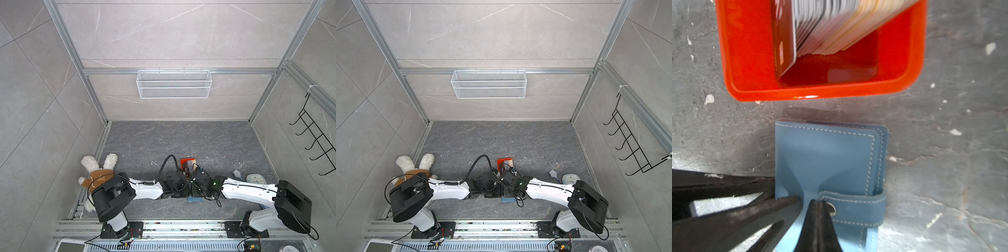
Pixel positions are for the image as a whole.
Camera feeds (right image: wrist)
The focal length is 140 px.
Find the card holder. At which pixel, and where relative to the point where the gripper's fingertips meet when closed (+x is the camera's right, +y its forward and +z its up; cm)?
(828, 157), offset (0.7, 0.3, 3.1)

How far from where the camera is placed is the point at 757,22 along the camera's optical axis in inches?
3.37

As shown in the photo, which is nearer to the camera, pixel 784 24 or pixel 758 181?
pixel 784 24

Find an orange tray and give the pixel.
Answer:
(821, 93)

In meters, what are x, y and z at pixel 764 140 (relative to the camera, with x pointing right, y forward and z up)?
(-0.066, 0.114, -0.012)

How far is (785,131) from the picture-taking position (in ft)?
0.315

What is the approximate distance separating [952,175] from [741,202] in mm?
174

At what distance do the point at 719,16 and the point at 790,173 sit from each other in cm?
9.7

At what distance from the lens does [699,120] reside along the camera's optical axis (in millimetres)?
117

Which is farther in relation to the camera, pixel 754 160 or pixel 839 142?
pixel 754 160

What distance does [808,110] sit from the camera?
10.8 cm

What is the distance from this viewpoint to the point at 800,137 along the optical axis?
9.6cm

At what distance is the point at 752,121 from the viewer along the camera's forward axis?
0.368 ft

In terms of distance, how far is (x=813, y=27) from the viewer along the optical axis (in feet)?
0.212

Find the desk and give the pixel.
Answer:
(952, 163)

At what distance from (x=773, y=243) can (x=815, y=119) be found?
0.272 ft

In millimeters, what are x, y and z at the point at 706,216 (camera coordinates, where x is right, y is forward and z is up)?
(-62, 56, -39)

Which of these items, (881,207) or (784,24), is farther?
(881,207)

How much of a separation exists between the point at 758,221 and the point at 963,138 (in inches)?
5.20

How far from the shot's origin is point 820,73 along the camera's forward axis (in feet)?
0.339
